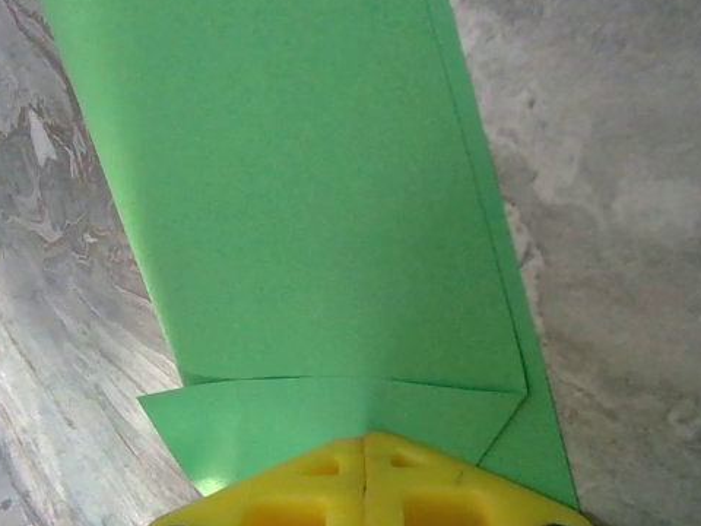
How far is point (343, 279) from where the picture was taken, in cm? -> 8.5 cm.
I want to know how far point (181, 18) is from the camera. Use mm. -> 94 mm.
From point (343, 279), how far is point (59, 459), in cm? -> 34.6 cm.
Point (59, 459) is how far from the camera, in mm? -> 356 mm.
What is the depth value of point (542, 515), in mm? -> 66 mm.
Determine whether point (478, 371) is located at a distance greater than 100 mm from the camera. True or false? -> False.
